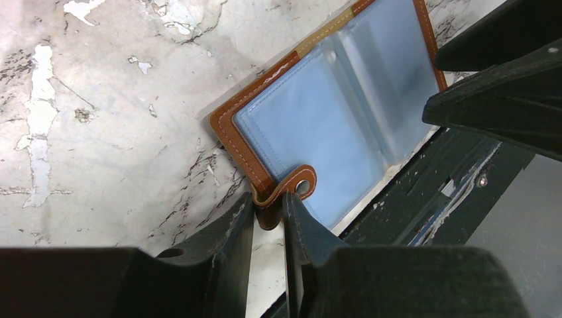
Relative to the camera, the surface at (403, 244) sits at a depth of 232 millimetres.
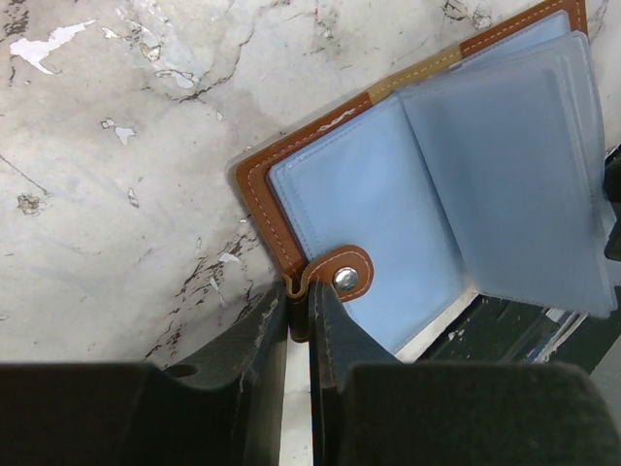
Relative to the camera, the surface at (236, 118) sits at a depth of 134 millimetres.
